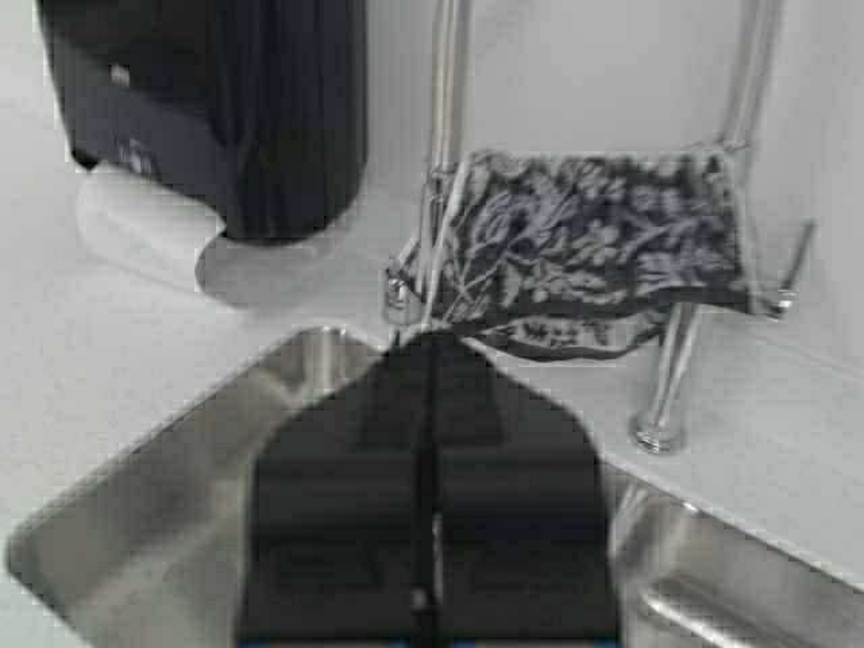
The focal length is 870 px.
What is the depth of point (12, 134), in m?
1.117
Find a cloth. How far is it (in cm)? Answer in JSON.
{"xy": [564, 259], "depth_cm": 60.9}
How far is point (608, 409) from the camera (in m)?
0.770
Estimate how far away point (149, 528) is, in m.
0.750
